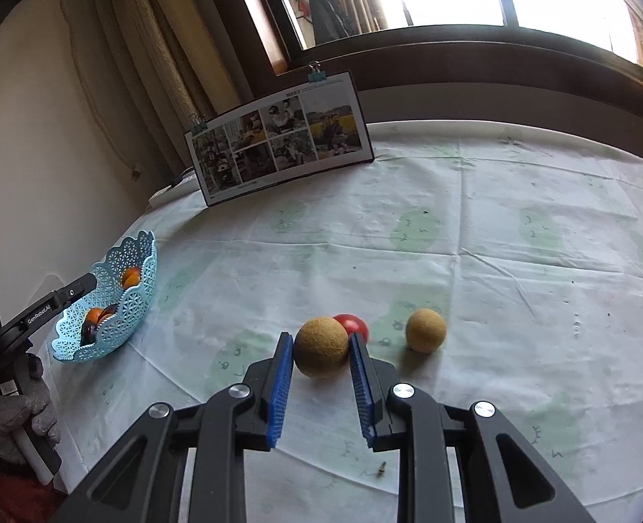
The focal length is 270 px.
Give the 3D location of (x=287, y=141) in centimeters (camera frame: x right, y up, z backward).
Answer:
(-5.1, 18.2, -37.7)

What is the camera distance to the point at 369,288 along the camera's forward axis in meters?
0.203

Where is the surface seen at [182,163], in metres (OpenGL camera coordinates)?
(-0.518, 0.371, -0.871)

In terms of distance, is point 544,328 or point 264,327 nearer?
point 544,328

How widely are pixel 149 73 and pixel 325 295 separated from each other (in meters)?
0.980

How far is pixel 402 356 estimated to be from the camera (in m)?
0.155

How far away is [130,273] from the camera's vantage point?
0.283 meters

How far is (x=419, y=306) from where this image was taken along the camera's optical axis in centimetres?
17.7

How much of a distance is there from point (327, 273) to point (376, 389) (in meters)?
0.155

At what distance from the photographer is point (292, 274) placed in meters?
0.241

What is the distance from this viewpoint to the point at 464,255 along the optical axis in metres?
0.195

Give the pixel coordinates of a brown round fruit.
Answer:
(321, 345)

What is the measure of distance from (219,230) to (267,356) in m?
0.233

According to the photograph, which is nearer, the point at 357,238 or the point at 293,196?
the point at 357,238

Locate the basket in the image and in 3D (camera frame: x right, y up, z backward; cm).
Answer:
(112,328), at (-20.5, -6.4, -19.9)

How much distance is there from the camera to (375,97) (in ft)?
2.057

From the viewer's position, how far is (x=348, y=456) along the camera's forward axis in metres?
0.119

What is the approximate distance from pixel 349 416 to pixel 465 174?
0.285 meters

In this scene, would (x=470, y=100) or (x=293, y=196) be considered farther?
(x=470, y=100)
